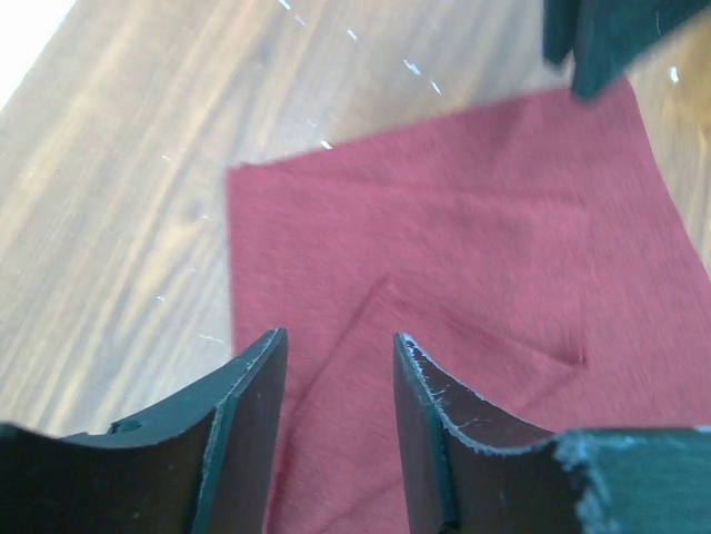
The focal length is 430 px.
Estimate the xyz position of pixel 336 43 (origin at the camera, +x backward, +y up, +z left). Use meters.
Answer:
(-0.301, 0.158, 0.019)

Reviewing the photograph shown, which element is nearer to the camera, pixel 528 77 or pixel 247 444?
pixel 247 444

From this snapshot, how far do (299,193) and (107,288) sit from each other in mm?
133

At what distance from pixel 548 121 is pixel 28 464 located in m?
0.316

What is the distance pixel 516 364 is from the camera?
25.3 cm

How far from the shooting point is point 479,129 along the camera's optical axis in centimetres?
28.7

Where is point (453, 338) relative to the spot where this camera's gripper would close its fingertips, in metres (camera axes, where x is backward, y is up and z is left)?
(-0.109, -0.016, -0.062)

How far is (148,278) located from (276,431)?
179 mm

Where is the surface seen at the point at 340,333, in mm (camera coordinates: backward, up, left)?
(-260, -37, 13)

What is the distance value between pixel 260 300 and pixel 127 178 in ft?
0.400

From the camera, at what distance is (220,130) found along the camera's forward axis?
0.288 metres

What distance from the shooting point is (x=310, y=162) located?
0.927 feet

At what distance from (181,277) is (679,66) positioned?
365 mm

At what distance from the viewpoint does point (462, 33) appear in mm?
303

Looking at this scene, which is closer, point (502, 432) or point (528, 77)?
point (502, 432)

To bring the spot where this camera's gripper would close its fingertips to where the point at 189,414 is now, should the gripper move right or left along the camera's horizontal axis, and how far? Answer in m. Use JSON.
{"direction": "left", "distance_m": 0.024}

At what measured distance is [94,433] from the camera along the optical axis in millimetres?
248

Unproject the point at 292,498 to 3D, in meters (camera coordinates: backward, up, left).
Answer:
(-0.241, -0.128, 0.039)

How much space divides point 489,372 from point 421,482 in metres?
0.182

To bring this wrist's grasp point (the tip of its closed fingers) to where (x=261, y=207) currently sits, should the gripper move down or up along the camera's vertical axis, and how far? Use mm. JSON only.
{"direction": "up", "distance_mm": 65}

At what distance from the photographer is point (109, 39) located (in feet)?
0.990

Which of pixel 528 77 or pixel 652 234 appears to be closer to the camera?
pixel 652 234

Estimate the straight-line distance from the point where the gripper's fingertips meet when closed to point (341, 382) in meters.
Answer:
0.113

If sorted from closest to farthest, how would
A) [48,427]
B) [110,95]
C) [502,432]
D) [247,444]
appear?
[502,432], [247,444], [48,427], [110,95]

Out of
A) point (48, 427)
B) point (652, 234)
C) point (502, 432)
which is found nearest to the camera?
point (502, 432)

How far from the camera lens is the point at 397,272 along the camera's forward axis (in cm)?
26.7

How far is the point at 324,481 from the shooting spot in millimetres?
243
